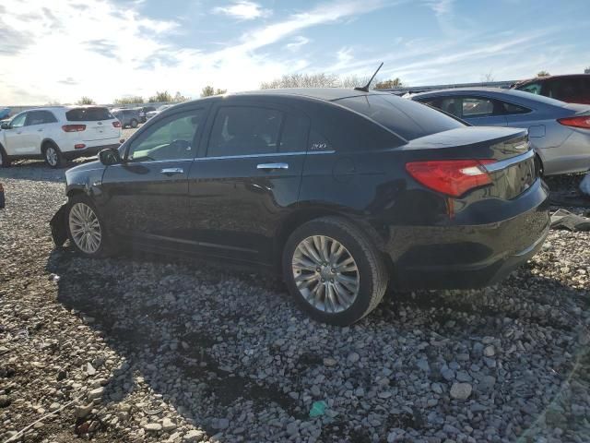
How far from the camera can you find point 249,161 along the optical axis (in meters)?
3.61

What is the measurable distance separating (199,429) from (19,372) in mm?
1451

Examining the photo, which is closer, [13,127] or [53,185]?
[53,185]

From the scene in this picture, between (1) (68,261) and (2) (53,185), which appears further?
(2) (53,185)

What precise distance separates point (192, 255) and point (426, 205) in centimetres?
223

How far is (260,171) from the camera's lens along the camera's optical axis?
3.51 metres

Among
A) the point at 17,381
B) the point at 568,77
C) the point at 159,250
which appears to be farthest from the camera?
the point at 568,77

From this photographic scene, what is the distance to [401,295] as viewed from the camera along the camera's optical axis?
12.1 ft

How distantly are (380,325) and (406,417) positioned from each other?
3.12 ft

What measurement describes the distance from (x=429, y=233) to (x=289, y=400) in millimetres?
1304

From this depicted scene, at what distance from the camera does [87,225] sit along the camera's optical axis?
514cm

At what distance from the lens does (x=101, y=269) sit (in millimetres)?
4898

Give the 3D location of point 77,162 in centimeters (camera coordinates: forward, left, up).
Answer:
(1552, 728, 196)

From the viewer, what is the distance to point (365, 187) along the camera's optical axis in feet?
9.99

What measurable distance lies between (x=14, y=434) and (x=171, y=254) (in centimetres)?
210

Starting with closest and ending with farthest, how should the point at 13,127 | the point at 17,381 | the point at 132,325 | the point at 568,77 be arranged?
the point at 17,381 → the point at 132,325 → the point at 568,77 → the point at 13,127

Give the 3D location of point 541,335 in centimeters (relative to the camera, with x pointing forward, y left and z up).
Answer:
(301, -160, -74)

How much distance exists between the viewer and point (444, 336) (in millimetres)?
3127

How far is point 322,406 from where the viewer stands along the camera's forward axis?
2545 millimetres

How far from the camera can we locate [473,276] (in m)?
2.90

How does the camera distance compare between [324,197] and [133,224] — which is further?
[133,224]

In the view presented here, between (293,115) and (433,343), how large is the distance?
6.26ft

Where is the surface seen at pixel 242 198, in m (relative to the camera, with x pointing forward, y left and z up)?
(3.63, 0.41, 0.18)
